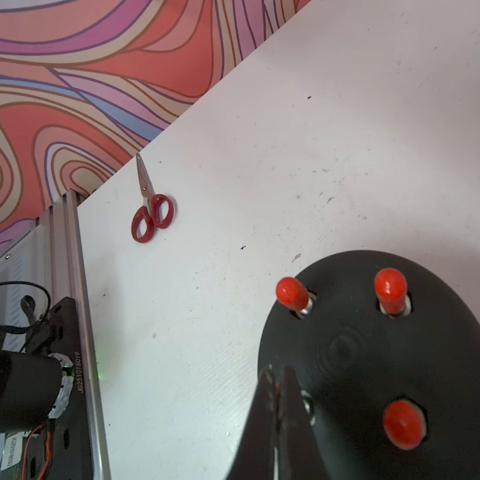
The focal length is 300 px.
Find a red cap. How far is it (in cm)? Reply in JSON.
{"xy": [291, 292], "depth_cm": 12.3}
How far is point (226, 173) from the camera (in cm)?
37.6
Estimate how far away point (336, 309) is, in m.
0.128
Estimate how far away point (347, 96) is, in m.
0.356
